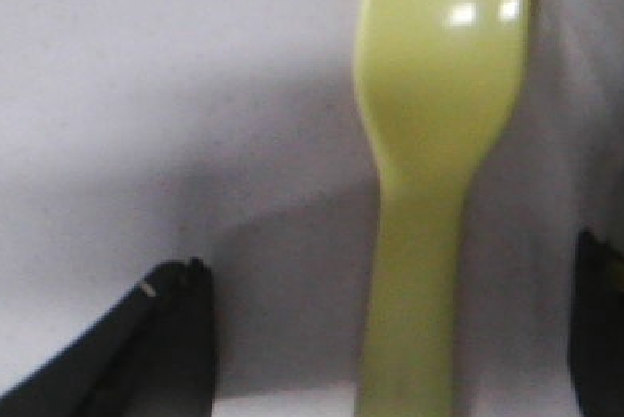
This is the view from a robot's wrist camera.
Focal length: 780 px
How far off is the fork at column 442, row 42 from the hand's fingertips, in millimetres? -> 41 millimetres
